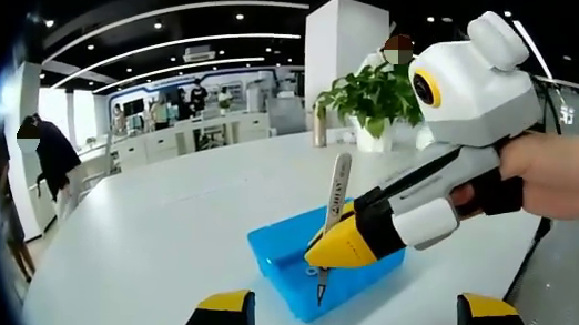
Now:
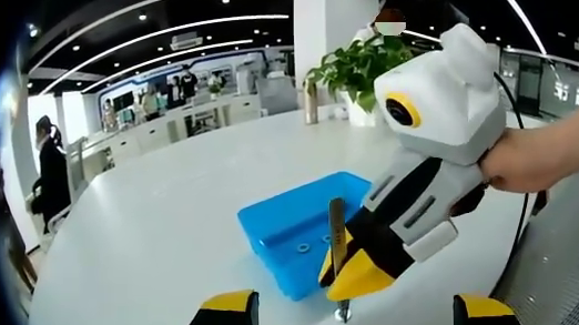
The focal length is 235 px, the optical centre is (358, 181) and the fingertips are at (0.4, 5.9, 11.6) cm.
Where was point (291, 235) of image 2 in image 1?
[299, 258]
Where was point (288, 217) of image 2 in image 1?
[297, 241]
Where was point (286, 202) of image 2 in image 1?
[295, 225]
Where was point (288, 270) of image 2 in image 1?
[298, 292]
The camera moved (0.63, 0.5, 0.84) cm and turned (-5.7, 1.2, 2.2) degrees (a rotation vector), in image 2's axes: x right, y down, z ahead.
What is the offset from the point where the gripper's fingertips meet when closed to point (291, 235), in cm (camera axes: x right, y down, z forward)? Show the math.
Same point in image 1: (299, 258)
Lens distortion: small
Without the rotation = (299, 258) rotated by (5.7, -1.2, -2.2) degrees = (298, 235)
Parallax in x = 298 - 291 = 7 px, too small to triangulate
Depth ~ 28.8 cm
Right of the camera ~ -8.7 cm
Down from the camera ~ 6.9 cm
From the fingertips = (right, down, depth) - fingertips = (-8.7, 6.9, 28.8) - (0.4, 5.9, 11.6) = (-9.1, 1.0, 17.2) cm
Would the fingertips close on that exact spot? no
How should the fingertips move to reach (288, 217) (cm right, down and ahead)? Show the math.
Same point in image 1: (297, 241)
Lens distortion: small
Without the rotation = (297, 241) rotated by (5.7, -1.2, -2.2) degrees = (295, 219)
Parallax in x = 295 - 288 = 7 px, too small to triangulate
Depth ~ 29.5 cm
Right of the camera ~ -9.2 cm
Down from the camera ~ 4.7 cm
From the fingertips = (right, down, depth) - fingertips = (-9.2, 4.7, 29.5) - (0.4, 5.9, 11.6) = (-9.6, -1.2, 17.9) cm
Would the fingertips close on that exact spot? no
